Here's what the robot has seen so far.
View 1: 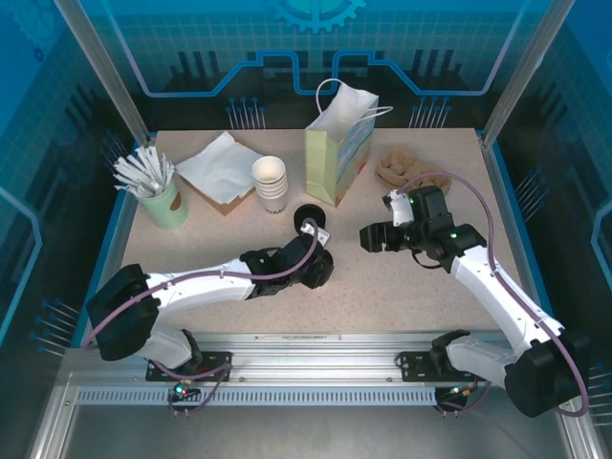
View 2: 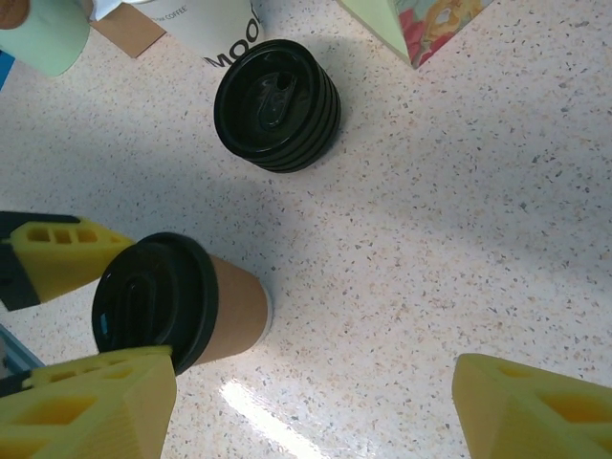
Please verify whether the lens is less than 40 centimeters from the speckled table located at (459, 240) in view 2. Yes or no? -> yes
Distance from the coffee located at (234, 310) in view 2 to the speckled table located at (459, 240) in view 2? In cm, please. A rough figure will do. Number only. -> 15
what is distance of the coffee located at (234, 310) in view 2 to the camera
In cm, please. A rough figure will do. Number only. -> 23
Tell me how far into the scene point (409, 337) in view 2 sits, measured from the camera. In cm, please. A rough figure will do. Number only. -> 25
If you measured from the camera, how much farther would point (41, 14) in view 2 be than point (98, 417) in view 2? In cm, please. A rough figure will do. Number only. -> 38
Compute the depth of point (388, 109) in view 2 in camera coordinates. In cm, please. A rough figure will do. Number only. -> 29
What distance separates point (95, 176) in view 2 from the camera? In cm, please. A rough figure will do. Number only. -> 42
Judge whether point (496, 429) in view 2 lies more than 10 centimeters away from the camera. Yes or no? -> no
